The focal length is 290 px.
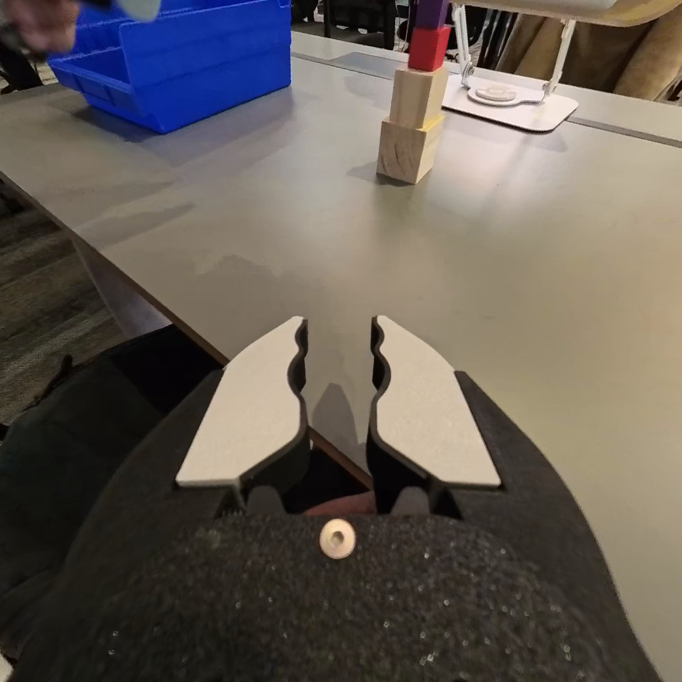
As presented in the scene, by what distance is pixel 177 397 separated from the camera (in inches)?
11.98

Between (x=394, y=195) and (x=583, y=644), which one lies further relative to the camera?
(x=394, y=195)

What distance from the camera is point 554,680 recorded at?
1.43 inches

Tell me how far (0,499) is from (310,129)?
1.676 feet

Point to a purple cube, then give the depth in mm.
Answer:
(432, 12), 234 mm

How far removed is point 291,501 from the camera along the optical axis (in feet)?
0.706

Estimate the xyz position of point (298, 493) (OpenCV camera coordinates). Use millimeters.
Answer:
(-31, 113, 212)

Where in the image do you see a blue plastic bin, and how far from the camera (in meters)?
(177,66), 0.355 meters

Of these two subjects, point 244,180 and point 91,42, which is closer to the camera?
point 244,180

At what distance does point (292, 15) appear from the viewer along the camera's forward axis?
1.782 metres

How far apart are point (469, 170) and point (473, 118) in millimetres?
167

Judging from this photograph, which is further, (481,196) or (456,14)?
(456,14)

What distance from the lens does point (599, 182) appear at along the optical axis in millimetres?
321

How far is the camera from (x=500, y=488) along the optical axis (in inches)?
2.41

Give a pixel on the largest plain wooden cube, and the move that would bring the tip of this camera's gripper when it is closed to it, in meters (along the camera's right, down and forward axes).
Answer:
(404, 151), offset (0.067, -0.189, 0.157)

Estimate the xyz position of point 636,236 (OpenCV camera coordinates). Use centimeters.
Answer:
(27.5, -9.7, 26.6)

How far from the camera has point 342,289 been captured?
22.6 centimetres

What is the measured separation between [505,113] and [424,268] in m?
0.378

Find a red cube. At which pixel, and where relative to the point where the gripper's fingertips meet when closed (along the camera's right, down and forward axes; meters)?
[429,48], offset (0.077, -0.243, 0.103)

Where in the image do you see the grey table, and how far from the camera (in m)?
(480, 295), 0.223 m

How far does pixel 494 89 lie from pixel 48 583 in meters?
0.785

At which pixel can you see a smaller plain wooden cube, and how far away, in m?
(415, 94), 0.265 m

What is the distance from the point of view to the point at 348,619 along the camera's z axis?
4.1 centimetres
